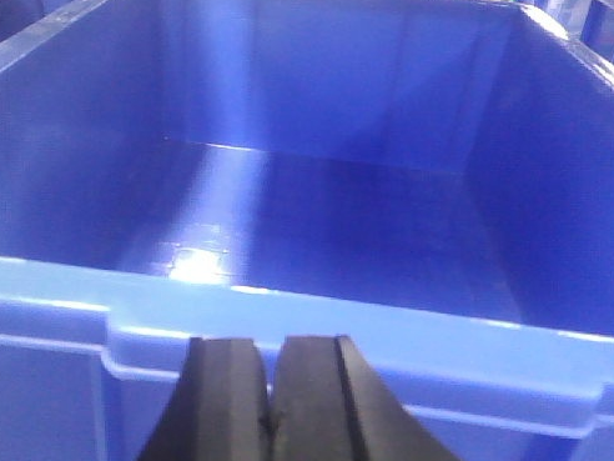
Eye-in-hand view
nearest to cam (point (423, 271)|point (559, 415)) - point (559, 415)
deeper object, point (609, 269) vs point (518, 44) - point (518, 44)
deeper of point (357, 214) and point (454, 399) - point (357, 214)
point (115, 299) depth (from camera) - 15.3cm
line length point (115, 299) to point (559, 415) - 11.0cm
